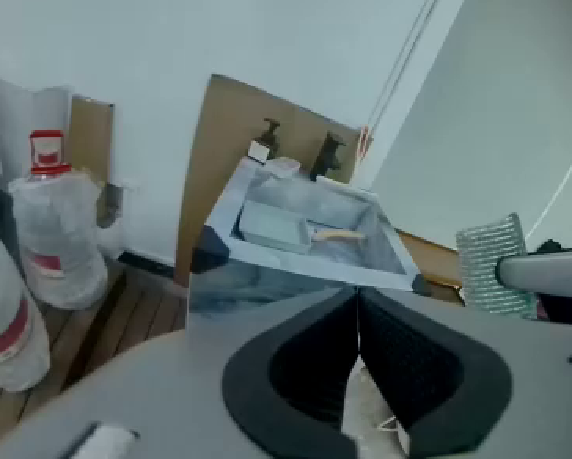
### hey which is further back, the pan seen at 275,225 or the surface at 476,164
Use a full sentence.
Of the pan seen at 275,225 and the surface at 476,164, the one with the larger depth is the surface at 476,164.

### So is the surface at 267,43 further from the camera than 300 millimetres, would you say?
yes

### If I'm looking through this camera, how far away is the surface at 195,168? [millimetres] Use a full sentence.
The camera's distance to the surface at 195,168 comes out to 902 millimetres.

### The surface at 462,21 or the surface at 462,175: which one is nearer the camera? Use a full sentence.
The nearer to the camera, of the surface at 462,21 and the surface at 462,175, is the surface at 462,21.

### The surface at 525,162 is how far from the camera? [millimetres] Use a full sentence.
The camera sees the surface at 525,162 at a depth of 837 millimetres.

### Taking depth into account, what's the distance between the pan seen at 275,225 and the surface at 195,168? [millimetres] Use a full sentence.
The surface at 195,168 lies at a distance from the pan seen at 275,225 of about 421 millimetres.

